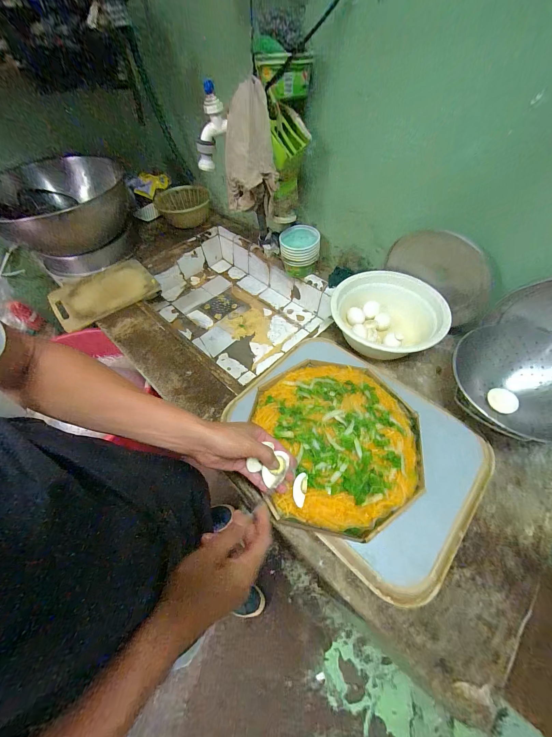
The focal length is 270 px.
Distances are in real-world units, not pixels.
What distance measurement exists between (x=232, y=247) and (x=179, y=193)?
289mm

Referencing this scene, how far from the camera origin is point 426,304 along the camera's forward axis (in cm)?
64.8

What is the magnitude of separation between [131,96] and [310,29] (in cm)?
61.5

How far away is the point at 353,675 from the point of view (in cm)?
86.3

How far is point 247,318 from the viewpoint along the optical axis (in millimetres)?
877

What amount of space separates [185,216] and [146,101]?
0.290 metres

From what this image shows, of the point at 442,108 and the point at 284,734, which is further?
the point at 284,734

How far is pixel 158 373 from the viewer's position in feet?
2.068

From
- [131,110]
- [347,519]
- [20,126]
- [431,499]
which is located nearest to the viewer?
[347,519]

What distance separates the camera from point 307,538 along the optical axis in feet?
1.414

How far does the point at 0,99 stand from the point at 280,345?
886 mm

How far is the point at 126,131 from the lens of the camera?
85.3 cm

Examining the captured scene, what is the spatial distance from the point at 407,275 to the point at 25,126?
105.0 centimetres

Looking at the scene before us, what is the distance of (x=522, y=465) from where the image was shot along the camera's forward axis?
48.4 cm

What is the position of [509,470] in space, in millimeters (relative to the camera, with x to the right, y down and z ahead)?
(415, 182, 477)

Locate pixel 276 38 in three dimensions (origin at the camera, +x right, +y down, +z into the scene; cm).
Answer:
(0.0, -56.4, 45.9)

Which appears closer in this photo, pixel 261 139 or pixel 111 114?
pixel 261 139

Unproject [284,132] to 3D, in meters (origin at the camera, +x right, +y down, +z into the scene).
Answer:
(0.019, -0.513, 0.583)

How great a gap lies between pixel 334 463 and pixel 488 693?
31.2 cm

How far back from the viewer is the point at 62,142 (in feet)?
2.532

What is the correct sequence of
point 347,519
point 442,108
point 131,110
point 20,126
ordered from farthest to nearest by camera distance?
1. point 131,110
2. point 20,126
3. point 442,108
4. point 347,519

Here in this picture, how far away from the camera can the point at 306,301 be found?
2.832ft
